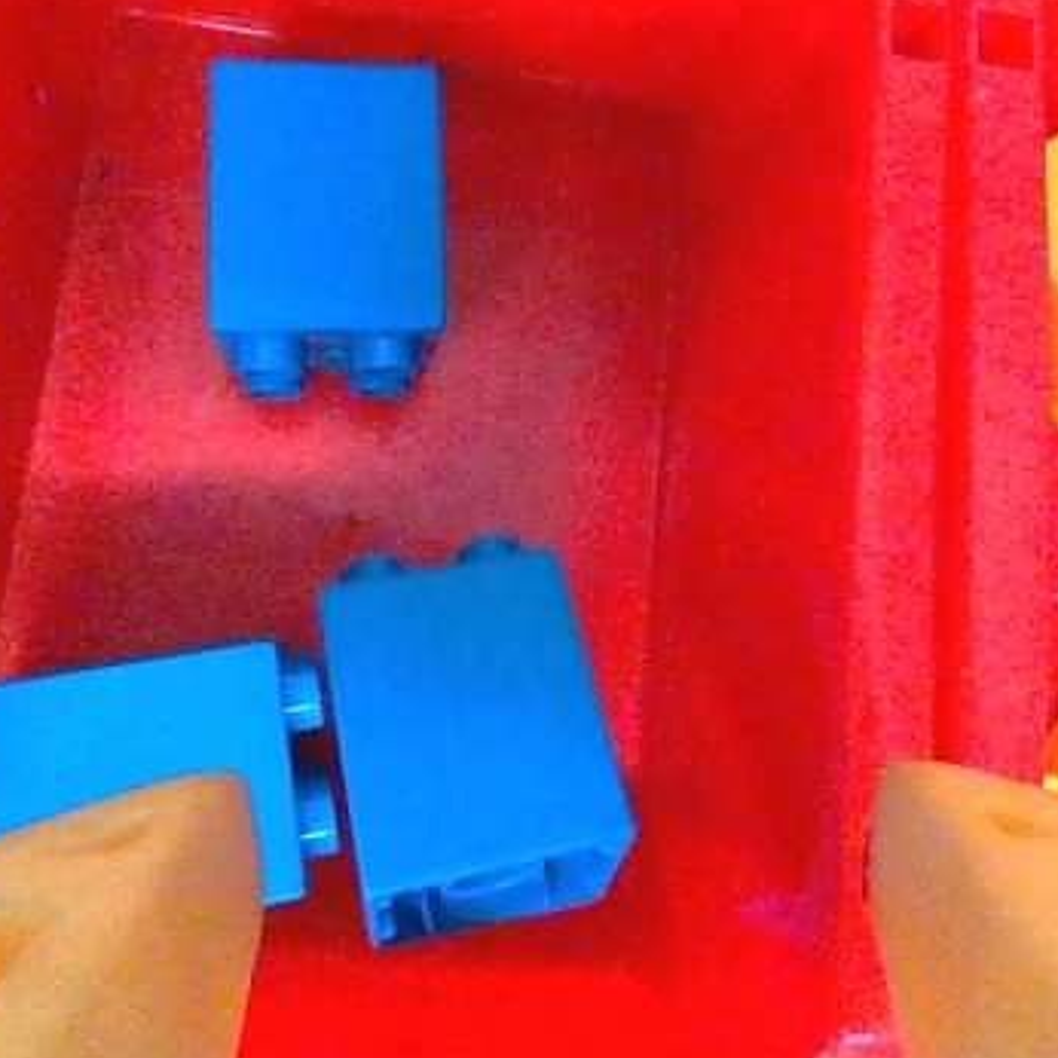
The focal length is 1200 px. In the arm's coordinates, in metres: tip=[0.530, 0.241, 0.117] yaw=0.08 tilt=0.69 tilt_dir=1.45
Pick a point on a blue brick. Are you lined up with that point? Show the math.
Blue brick: pixel (478, 769)
Spot straight below the gripper: (486, 766)
Gap right in the picture ≈ -0.001 m
Gap up in the picture ≈ -0.001 m
Picture right, in the arm's axes = (cos(yaw), sin(yaw)) = (cos(0.08), sin(0.08)) = (0.997, 0.080)
Picture up, in the arm's axes = (-sin(yaw), cos(yaw)) = (-0.080, 0.997)
Move = gap right · picture right + gap up · picture up = -0.001 · (0.997, 0.080) + (-0.001) · (-0.080, 0.997) = (-0.001, -0.001) m
Goal = tip + move = (0.530, 0.241) + (-0.001, -0.001) = (0.529, 0.240) m
Distance to move = √((-0.001)² + (-0.001)²) = 0.001 m
Lined up (within 0.02 m)? 0.001 < 0.02, so yes
